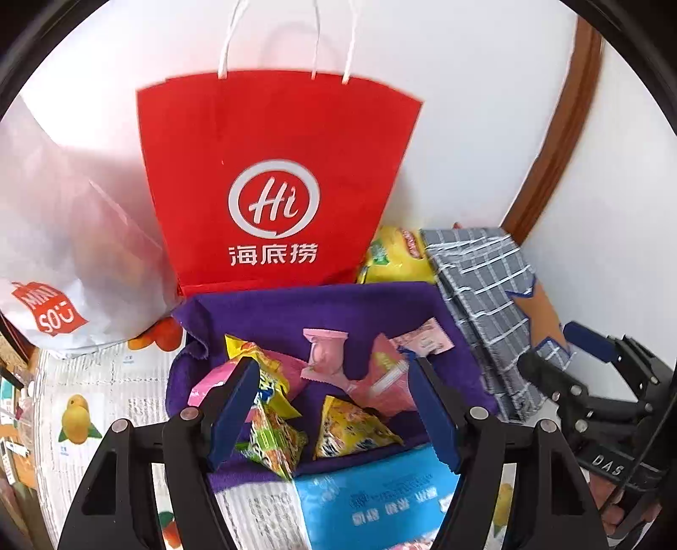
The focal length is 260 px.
Query: Estimate the distance from the camera to the point at column 275, row 302.
Result: About 12.2 inches
Query: How far is the pink packet @ column 326, row 356 away from the purple cloth @ column 296, row 309?
Result: About 3.1 inches
Query: Estimate the depth separation of the point at column 311, row 402 relative to the blue tissue pack @ column 372, row 499.
Result: About 4.0 inches
